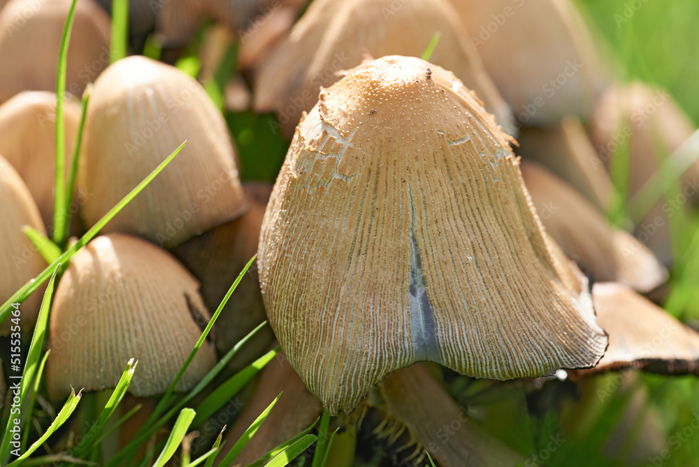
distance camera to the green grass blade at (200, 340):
11 cm
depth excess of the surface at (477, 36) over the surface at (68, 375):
4 cm
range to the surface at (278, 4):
16 cm
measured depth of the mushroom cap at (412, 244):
10 cm
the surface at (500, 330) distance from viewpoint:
10 cm
